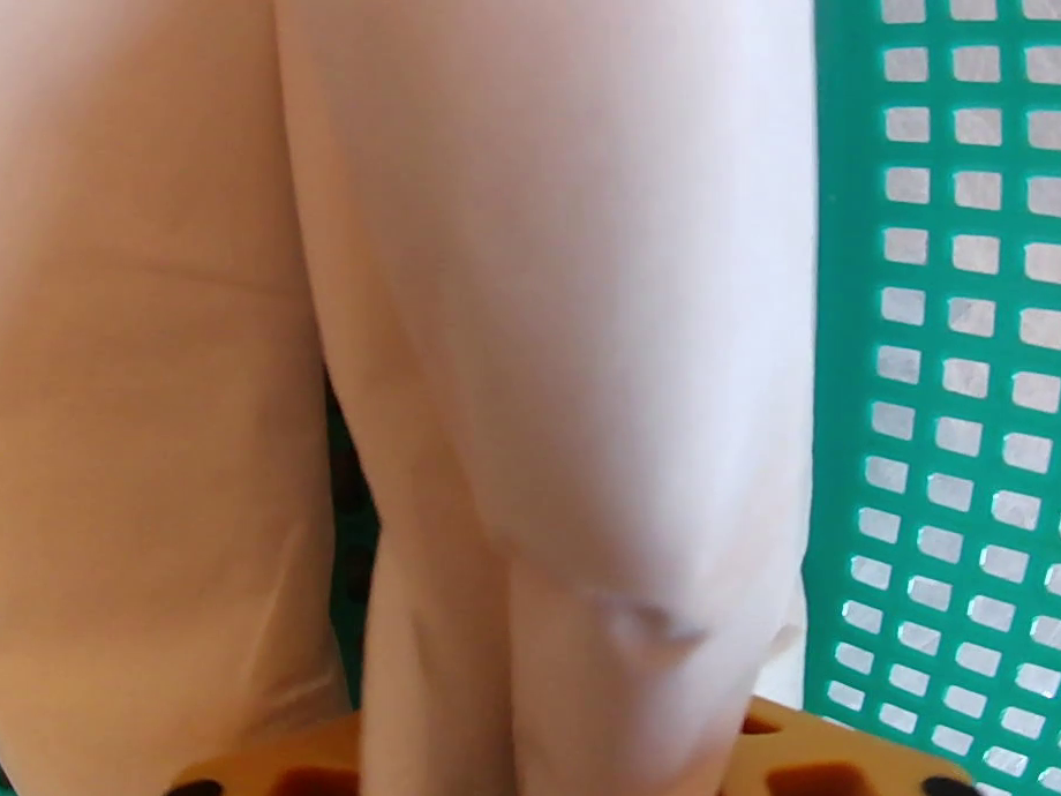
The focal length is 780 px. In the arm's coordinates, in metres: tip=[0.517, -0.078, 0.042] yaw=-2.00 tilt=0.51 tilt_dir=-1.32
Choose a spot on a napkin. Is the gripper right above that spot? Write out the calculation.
Napkin: at (78, 307)
Where the gripper would land: (511, 675)
Offset right in the image ≈ -0.044 m
Offset up in the image ≈ 0.050 m
Image right, in the arm's axes = (cos(yaw), sin(yaw)) = (cos(-2.00), sin(-2.00)) = (-0.416, -0.909)
Image up, in the arm's axes = (-sin(yaw), cos(yaw)) = (0.909, -0.416)
Move = offset right × image right + offset up × image up = -0.044 × (-0.416, -0.909) + 0.050 × (0.909, -0.416) = (0.064, 0.019) m
Goal = tip + move = (0.517, -0.078) + (0.064, 0.019) = (0.581, -0.059) m
Length of the move = √(0.064² + 0.019²) = 0.067 m
Lined up (within 0.02 m)? 0.067 ≥ 0.02, so no
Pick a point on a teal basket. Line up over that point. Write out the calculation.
Teal basket: at (1047, 570)
Where the gripper would land: (511, 675)
Offset right in the image ≈ 0.090 m
Offset up in the image ≈ 0.000 m
Image right, in the arm's axes = (cos(yaw), sin(yaw)) = (cos(-2.00), sin(-2.00)) = (-0.416, -0.909)
Image up, in the arm's axes = (-sin(yaw), cos(yaw)) = (0.909, -0.416)
Move = offset right × image right + offset up × image up = 0.090 × (-0.416, -0.909) + 0.000 × (0.909, -0.416) = (-0.037, -0.082) m
Goal = tip + move = (0.517, -0.078) + (-0.037, -0.082) = (0.480, -0.160) m
Length of the move = √((-0.037)² + (-0.082)²) = 0.090 m
Lined up to begin with (within 0.02 m)? 0.090 ≥ 0.02, so no
